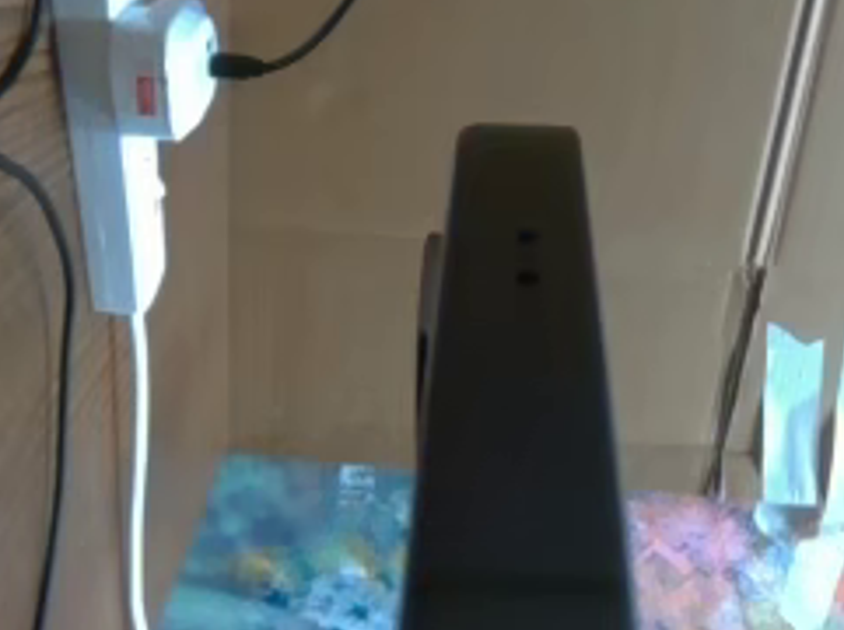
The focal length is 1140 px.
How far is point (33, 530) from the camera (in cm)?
50.2
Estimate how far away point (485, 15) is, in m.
0.87
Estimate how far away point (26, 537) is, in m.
0.49
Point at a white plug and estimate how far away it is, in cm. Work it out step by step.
Position in the image: (138, 43)
Edges: (65, 87), (207, 70)
Span in pixels = √((207 − 65)² + (87 − 70)²) = 143 px
Real span ≈ 6.0 cm
Depth = focal length × real span / span in pixels = 1140 × 6.0 / 143 = 47.8 cm
